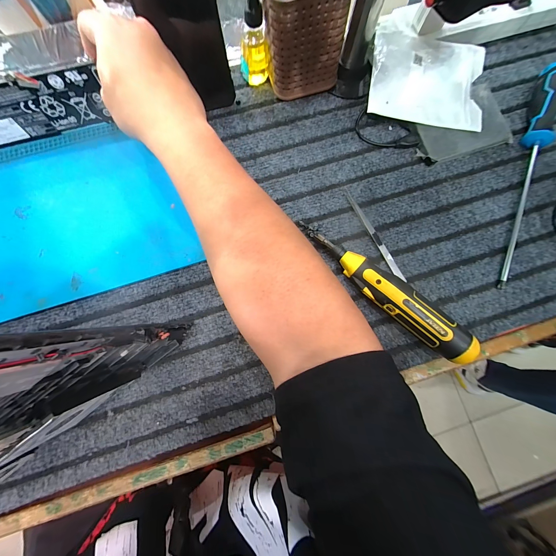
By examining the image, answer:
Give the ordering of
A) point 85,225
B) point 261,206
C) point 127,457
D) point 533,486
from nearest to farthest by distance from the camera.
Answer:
point 261,206 → point 127,457 → point 85,225 → point 533,486

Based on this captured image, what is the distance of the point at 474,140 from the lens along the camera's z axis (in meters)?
0.32

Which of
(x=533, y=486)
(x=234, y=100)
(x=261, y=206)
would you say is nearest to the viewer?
(x=261, y=206)

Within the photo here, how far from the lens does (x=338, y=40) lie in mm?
280

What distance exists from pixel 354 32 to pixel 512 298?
14.50 inches

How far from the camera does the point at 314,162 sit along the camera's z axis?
0.32 metres

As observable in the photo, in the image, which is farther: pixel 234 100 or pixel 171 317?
pixel 234 100

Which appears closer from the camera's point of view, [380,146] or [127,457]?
[127,457]

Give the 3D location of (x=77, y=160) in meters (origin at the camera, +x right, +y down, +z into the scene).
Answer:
(-0.250, -0.146, 0.310)

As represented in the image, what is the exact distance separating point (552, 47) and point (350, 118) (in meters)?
0.34

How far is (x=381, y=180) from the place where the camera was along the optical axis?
31.9 centimetres

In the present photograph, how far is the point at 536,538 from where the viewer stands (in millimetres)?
853

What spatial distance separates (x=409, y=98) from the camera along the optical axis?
1.030 feet

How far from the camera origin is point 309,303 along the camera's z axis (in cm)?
18.8

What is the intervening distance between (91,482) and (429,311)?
393 mm

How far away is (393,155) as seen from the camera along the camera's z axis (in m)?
0.33

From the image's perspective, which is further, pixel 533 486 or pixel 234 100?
pixel 533 486

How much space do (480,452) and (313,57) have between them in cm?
143.3

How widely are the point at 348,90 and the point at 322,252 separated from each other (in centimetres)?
23.2

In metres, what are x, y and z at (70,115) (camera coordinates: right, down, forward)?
(-0.248, -0.194, 0.298)

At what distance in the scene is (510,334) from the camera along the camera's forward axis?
29.1 cm

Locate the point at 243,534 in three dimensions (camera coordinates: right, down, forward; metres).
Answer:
(-0.033, 0.240, 0.234)

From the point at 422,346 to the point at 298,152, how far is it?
281 millimetres
